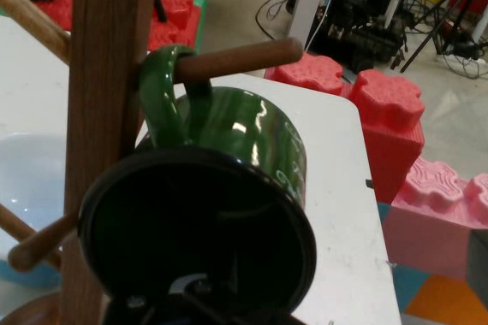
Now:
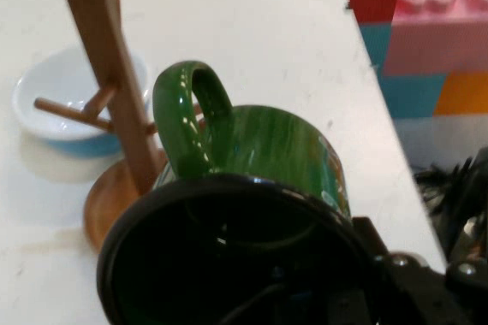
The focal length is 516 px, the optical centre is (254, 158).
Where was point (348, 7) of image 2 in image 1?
[369, 185]
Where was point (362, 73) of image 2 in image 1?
[377, 268]
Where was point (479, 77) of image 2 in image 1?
[460, 287]
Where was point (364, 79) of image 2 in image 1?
[378, 276]
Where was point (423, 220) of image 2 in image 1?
out of view
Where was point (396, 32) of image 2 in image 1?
[392, 216]
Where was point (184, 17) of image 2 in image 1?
hidden
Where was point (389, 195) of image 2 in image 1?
out of view
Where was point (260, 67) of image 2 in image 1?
hidden
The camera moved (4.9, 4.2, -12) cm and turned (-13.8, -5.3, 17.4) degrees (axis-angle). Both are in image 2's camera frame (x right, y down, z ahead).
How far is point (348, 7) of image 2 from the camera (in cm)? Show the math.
Match in image 1: (369, 185)
Lens distortion: small
Corrected for the turn = (369, 185) rotated by (13.8, 5.3, -17.4) degrees = (407, 15)
Shift in x = 407 - 348 = 59 px
Pixels from centre = 407 - 254 = 153 px
Depth = (focal length * move right - pixels from centre * move ahead) / shift = (516 * 4.9 - 153 * (-12)) / 59 = (2528.4 - (-1836)) / 59 = 4364.4 / 59 = 74.0 cm
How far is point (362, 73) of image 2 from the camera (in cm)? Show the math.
Match in image 1: (377, 268)
Lens distortion: small
Corrected for the turn = (377, 268) rotated by (13.8, 5.3, -17.4) degrees = (435, 96)
Shift in x = 435 - 362 = 73 px
Pixels from centre = 435 - 254 = 181 px
Depth = (focal length * move right - pixels from centre * move ahead) / shift = (516 * 4.9 - 181 * (-12)) / 73 = (2528.4 - (-2172)) / 73 = 4700.4 / 73 = 64.4 cm
